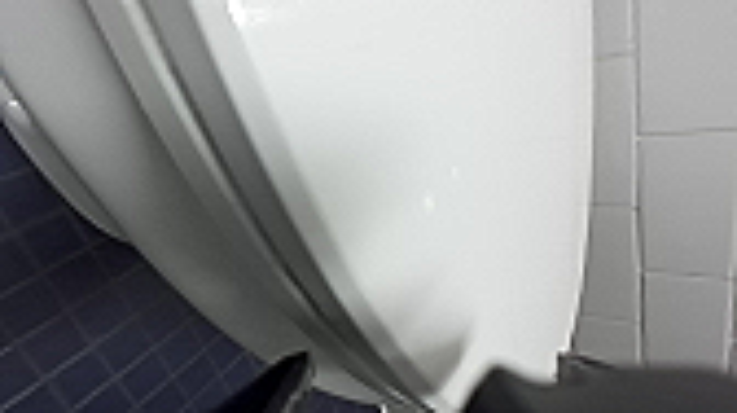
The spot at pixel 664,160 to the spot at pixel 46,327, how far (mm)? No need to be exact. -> About 661 millimetres apart.
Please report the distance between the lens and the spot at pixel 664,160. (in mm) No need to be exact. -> Its depth is about 364 millimetres.
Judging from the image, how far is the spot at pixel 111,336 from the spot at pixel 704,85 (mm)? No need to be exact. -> It's about 670 millimetres.
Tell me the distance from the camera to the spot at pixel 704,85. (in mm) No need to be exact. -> 330 millimetres from the camera.
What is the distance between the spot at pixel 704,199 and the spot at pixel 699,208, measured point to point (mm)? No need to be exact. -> That's roughly 9 millimetres.
